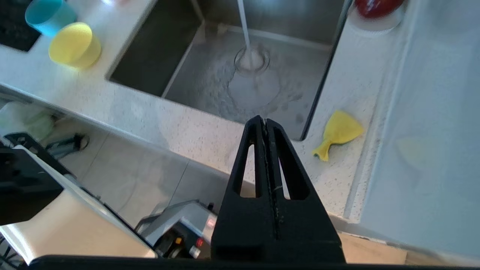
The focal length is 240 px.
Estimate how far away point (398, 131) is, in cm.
43.0
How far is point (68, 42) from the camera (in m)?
0.616
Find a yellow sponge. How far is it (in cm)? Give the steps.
Pixel: (338, 133)
Edge pixels: (323, 161), (352, 116)
Apparent size = √((352 − 323)² + (161 − 116)²) = 54 px
True size ≈ 10.4 cm
Distance from the camera = focal length × true size ÷ apparent size = 240 × 10.4 ÷ 54 = 46.2 cm
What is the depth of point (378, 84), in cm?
47.0
